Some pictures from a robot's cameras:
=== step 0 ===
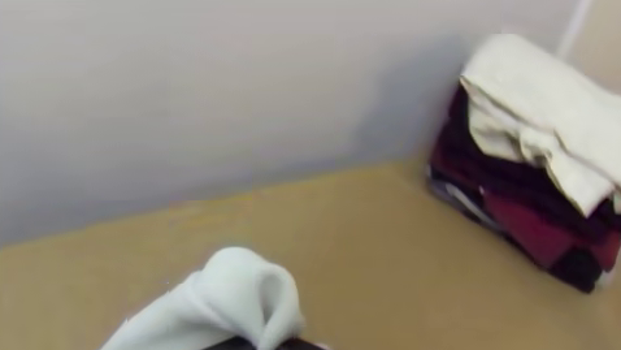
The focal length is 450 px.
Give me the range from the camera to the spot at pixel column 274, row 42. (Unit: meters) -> 0.537
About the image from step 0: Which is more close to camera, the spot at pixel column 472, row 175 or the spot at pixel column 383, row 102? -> spot at pixel column 472, row 175
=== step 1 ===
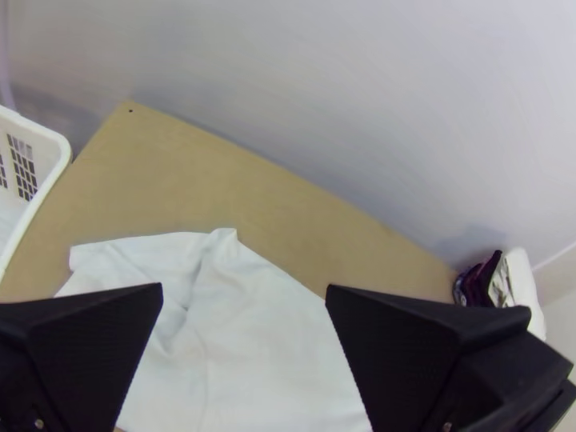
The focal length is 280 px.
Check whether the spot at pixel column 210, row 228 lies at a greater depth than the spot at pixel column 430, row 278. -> Nope.
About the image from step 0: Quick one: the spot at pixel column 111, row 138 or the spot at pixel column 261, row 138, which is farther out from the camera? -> spot at pixel column 261, row 138
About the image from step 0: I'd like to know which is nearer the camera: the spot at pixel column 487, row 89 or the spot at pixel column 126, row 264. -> spot at pixel column 126, row 264
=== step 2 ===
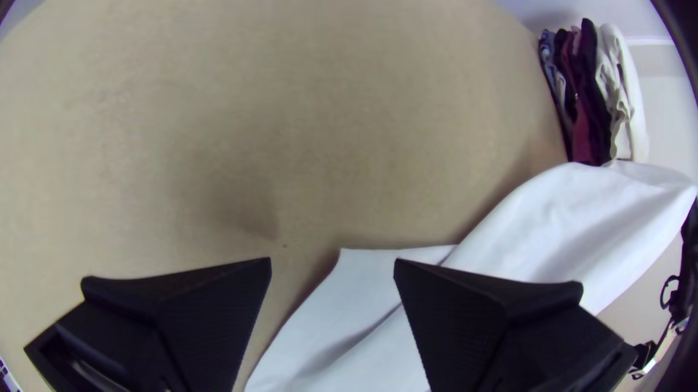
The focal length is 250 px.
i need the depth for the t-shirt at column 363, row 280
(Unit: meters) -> 0.157
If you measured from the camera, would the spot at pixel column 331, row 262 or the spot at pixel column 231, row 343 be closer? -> spot at pixel column 231, row 343
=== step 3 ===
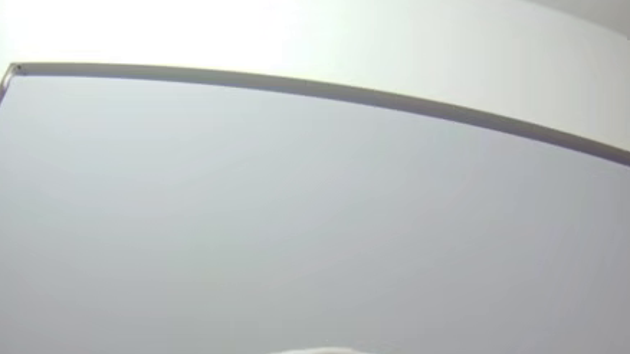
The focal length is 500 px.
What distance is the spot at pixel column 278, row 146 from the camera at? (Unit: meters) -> 0.885
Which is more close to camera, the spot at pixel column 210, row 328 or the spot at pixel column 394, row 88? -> spot at pixel column 210, row 328
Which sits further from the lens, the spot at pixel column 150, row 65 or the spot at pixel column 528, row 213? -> spot at pixel column 150, row 65
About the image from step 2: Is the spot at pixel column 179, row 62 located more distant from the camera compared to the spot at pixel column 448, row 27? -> Nope.
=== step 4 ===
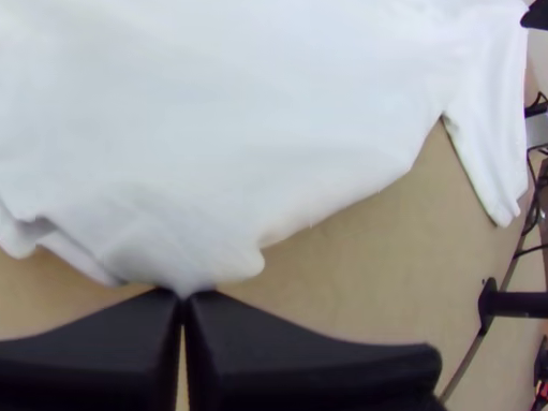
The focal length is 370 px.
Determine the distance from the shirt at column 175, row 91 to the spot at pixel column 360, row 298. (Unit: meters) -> 0.181
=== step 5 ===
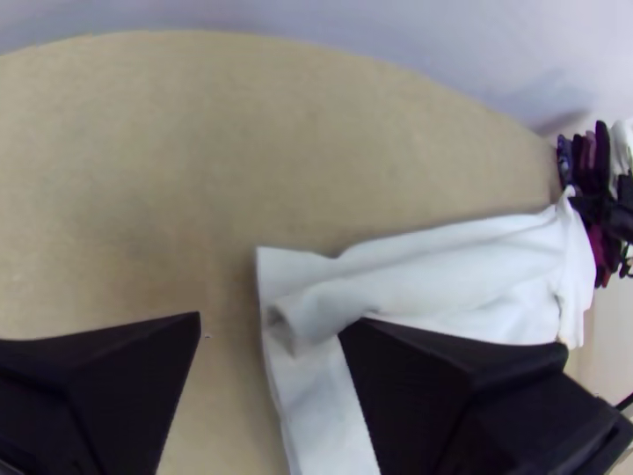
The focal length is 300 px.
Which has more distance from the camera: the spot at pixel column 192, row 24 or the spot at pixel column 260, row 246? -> spot at pixel column 192, row 24
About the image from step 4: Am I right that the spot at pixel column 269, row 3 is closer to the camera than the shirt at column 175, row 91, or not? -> Nope.
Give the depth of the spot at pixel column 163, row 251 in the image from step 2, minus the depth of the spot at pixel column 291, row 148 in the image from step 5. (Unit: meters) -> -0.057
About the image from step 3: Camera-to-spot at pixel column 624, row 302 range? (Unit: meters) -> 0.751
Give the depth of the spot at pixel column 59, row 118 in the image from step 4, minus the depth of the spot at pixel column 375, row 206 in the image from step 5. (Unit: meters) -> -0.039
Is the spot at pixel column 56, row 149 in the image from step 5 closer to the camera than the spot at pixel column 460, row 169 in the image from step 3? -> Yep.
